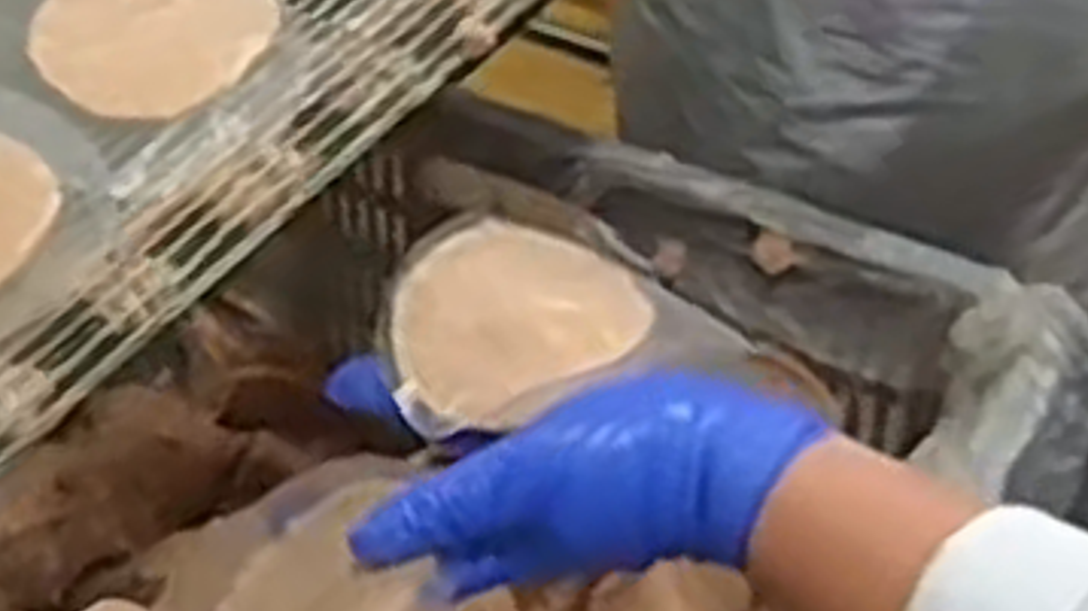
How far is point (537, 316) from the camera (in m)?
0.620
